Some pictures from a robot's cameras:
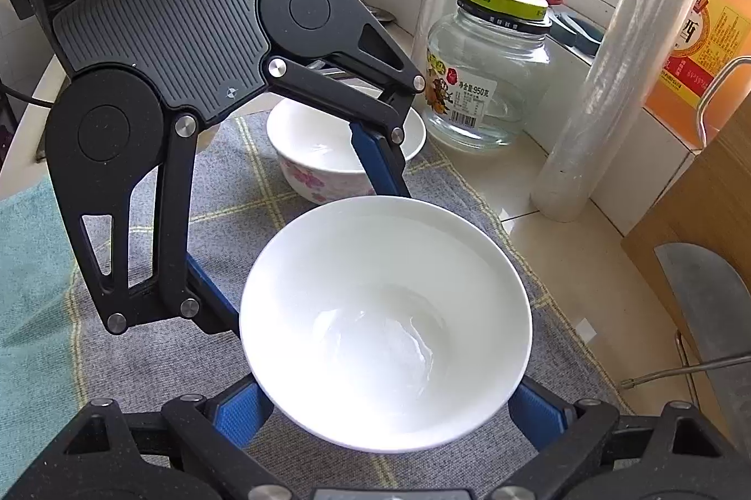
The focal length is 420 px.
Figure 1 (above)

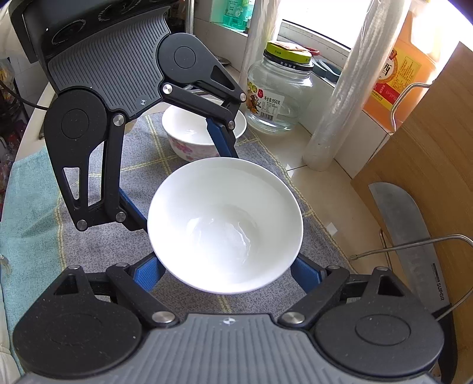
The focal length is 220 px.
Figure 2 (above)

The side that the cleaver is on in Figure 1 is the right.
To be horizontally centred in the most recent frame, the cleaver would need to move left.
